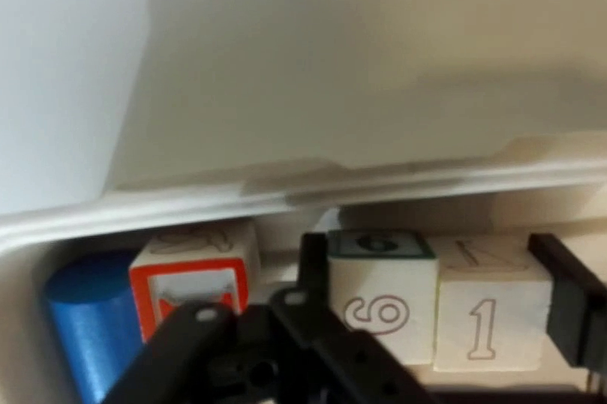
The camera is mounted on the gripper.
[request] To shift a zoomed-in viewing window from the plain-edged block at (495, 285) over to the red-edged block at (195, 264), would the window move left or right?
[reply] left
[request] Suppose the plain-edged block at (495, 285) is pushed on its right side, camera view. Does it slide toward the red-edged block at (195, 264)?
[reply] yes
